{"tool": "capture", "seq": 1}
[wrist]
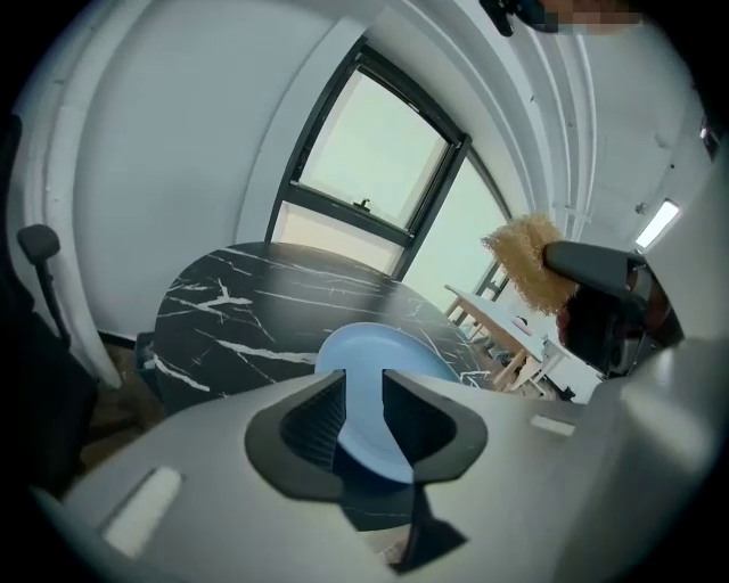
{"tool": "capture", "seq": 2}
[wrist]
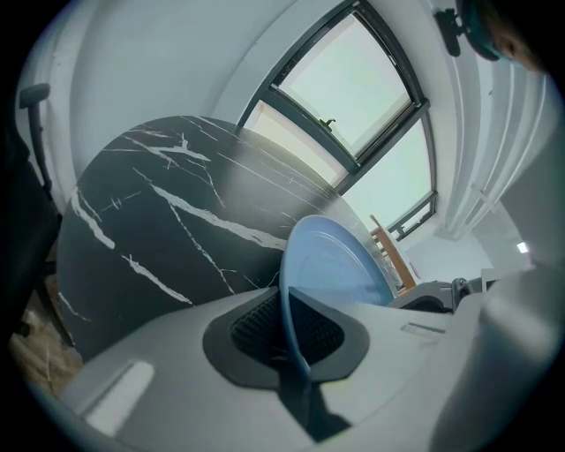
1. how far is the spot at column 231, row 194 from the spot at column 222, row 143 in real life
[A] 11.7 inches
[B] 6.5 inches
[B]
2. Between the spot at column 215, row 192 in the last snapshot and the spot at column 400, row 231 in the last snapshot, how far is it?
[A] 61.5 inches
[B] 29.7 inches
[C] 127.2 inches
[C]
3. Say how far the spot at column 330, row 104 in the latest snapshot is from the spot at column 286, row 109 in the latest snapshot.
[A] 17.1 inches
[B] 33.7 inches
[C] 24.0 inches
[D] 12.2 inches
[D]
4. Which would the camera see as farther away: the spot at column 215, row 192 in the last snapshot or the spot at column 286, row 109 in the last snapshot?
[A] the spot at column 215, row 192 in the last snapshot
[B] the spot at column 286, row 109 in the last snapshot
[B]
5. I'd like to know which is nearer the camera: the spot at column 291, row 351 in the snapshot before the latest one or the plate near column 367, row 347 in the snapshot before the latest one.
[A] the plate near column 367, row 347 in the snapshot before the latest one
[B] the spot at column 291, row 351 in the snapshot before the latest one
[B]
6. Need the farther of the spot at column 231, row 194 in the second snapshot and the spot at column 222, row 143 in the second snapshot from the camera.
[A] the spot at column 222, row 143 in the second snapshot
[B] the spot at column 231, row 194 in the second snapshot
[A]
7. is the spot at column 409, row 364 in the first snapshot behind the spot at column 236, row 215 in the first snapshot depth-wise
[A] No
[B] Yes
[A]
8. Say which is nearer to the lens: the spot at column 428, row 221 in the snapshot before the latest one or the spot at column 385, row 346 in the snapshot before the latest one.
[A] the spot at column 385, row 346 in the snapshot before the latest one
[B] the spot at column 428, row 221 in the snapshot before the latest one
[A]
